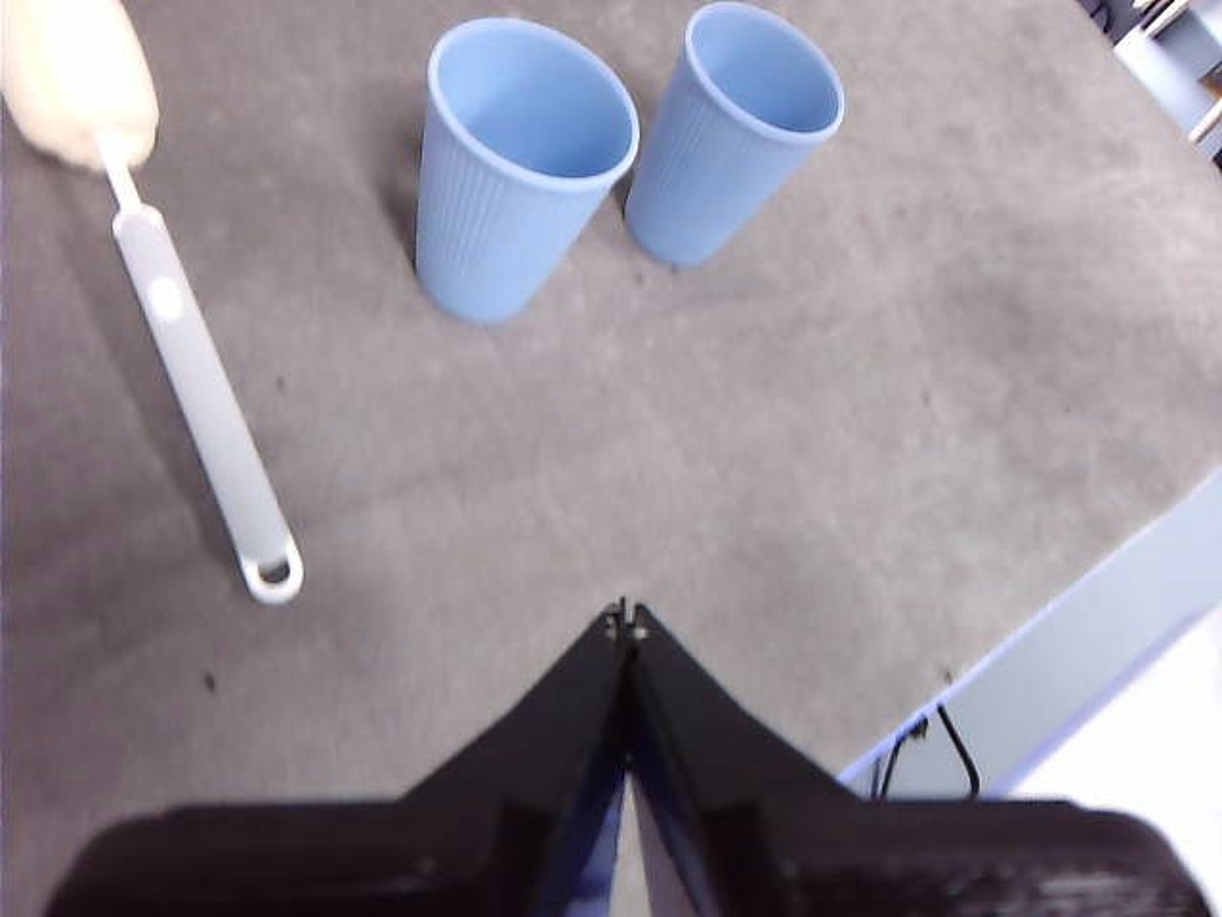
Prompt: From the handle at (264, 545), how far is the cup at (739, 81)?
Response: They're about 318 millimeters apart.

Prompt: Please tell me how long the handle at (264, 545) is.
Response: Roughly 172 millimeters at its longest.

